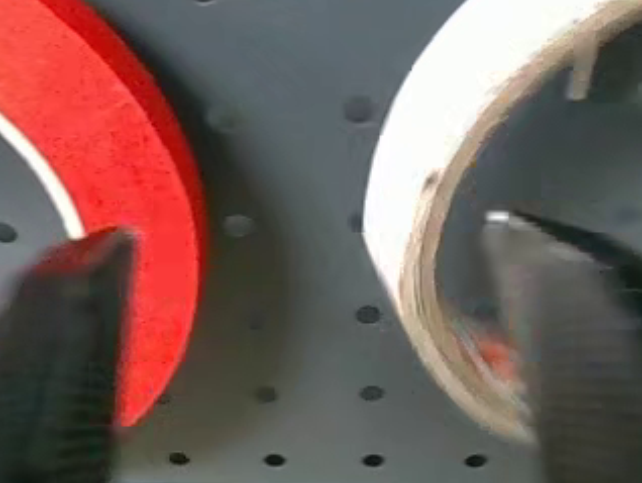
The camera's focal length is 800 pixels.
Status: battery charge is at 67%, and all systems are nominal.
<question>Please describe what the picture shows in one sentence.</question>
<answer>The picture shows a red roll of tape and a white roll of tape against a grey board with rows of holes, with two dark gripper fingers in the foreground.</answer>
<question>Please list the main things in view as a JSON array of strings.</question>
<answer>["red tape roll", "white tape roll", "grey perforated board", "two dark gripper fingers"]</answer>
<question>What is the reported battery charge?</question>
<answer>The reported battery charge is 67%.</answer>
<question>Hey, which is nearer the camera, the surface at (556, 427) or the surface at (150, 59)?</question>
<answer>The surface at (556, 427)</answer>
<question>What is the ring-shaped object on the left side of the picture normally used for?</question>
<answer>Sticking or sealing things</answer>
